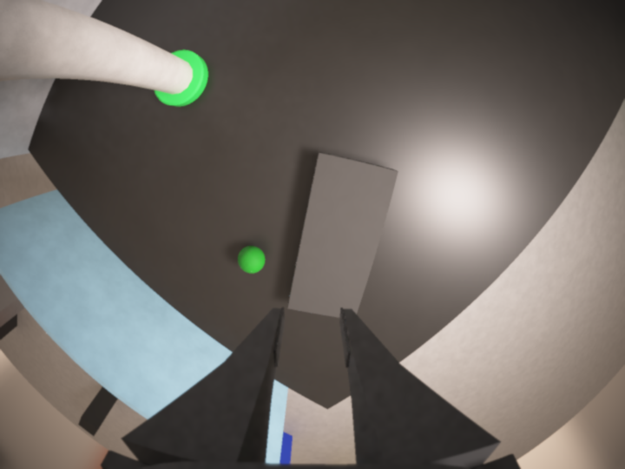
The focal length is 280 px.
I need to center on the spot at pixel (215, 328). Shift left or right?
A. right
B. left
B.
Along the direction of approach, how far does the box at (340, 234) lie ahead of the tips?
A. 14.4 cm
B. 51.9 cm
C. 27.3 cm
C.
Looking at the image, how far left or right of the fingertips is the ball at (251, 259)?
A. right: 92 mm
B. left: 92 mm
B.
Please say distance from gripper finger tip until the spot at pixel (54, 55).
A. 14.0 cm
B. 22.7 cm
B.
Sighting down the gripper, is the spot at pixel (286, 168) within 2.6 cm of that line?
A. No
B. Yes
A.
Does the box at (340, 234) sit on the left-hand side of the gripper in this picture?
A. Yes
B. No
B.
